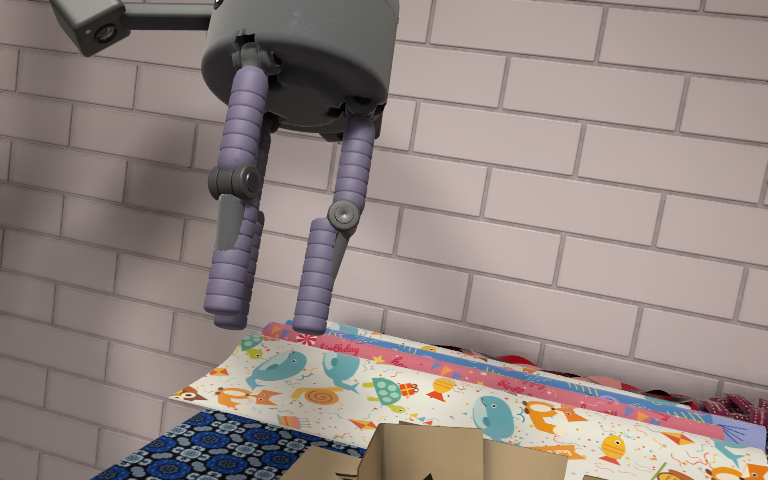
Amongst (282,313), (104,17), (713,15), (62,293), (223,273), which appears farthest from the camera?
(62,293)

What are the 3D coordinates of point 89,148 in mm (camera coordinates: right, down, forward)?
(-489, -152, 1127)

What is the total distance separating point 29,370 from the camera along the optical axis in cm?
119.6

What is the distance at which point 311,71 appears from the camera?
280 millimetres

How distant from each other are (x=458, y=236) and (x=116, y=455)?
70.2 centimetres

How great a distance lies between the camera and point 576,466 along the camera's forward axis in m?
0.634

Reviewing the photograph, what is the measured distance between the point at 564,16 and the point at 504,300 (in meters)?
0.396

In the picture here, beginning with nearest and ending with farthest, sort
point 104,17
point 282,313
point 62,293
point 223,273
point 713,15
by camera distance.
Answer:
point 223,273 → point 104,17 → point 713,15 → point 282,313 → point 62,293

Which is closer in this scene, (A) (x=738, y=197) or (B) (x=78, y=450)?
(A) (x=738, y=197)

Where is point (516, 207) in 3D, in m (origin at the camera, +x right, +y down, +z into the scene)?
(0.185, -0.045, 0.949)

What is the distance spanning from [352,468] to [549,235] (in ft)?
1.635

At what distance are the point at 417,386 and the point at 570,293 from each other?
311 millimetres

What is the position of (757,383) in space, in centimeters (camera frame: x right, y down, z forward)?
(48.7, 18.7, 88.5)

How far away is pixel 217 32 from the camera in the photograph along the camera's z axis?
0.278 metres

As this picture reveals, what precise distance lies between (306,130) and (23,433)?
1135 millimetres

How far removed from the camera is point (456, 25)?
952mm

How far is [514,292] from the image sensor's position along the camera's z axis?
95.9cm

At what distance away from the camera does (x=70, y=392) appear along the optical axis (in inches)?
46.31

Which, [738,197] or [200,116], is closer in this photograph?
[738,197]

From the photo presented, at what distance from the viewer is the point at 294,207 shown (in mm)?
1038

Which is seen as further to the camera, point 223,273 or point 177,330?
point 177,330

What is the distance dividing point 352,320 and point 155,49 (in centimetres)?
53.2

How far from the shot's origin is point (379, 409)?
69.7 cm
